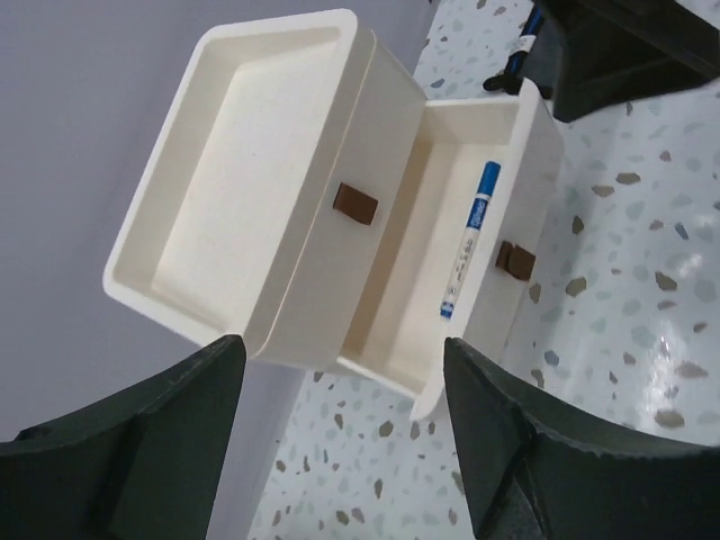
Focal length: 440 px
Measured at the fingertips, my distance to the bottom drawer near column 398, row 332 is 0.271 meters.
